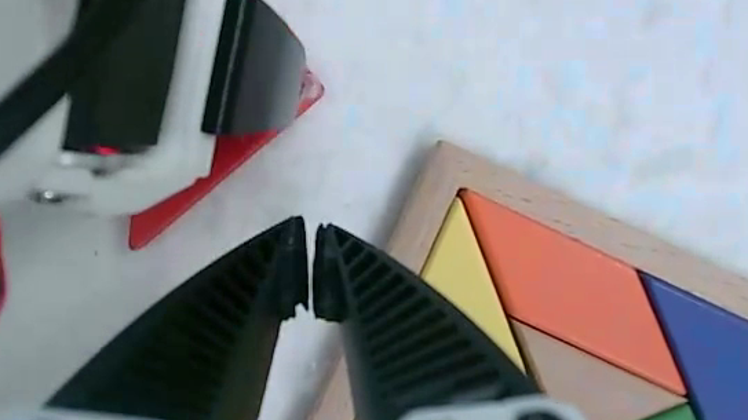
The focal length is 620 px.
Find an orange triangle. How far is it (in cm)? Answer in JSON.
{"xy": [569, 280], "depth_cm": 16.9}
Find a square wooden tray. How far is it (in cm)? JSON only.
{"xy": [416, 211], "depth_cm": 17.2}
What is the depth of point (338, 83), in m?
0.183
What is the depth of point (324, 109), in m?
0.182
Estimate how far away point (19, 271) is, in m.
0.175
